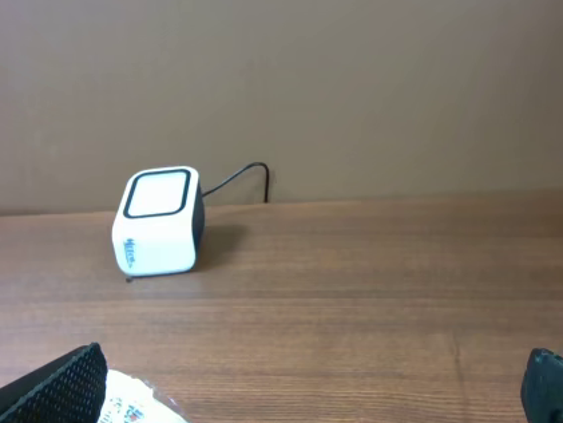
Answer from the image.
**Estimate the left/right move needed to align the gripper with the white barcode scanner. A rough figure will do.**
left by 0.17 m

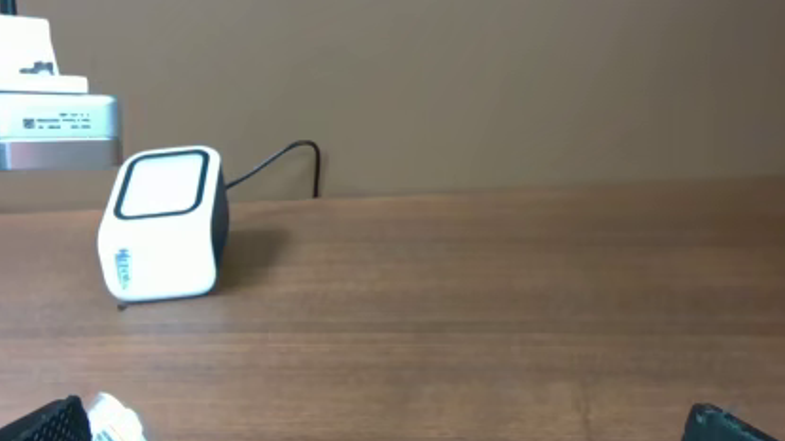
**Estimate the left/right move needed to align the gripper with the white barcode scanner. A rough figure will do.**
left by 0.17 m

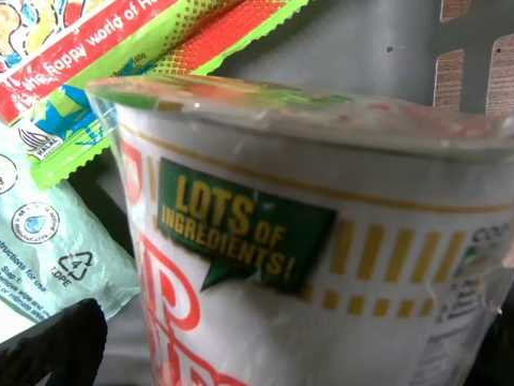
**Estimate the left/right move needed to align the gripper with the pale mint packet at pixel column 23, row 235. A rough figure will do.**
left by 0.08 m

